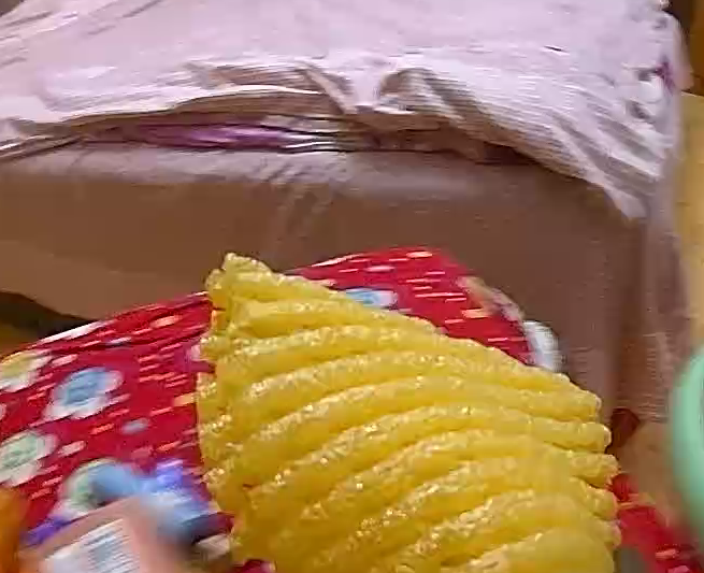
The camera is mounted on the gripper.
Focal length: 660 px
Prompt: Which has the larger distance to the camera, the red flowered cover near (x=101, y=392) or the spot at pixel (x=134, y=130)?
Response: The spot at pixel (x=134, y=130)

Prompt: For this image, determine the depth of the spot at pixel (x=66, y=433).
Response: 31.6 centimeters

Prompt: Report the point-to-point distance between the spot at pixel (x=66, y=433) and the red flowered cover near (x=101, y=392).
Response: 3.2 centimeters

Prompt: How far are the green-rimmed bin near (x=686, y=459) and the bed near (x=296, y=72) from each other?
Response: 83.6 centimeters

